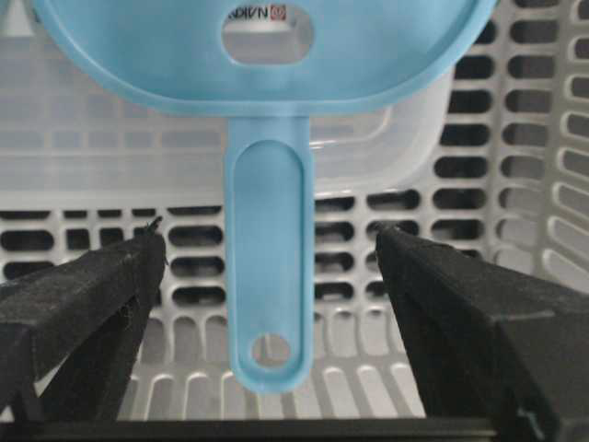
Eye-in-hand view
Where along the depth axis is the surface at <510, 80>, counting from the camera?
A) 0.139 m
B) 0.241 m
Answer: B) 0.241 m
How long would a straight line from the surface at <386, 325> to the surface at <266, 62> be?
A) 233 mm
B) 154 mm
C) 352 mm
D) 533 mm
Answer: B) 154 mm
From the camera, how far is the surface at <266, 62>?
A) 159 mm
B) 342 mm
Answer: A) 159 mm
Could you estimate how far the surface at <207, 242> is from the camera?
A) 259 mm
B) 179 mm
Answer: A) 259 mm
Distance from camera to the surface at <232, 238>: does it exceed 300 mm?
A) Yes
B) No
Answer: B) No
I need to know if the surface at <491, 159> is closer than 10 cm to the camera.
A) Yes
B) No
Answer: B) No
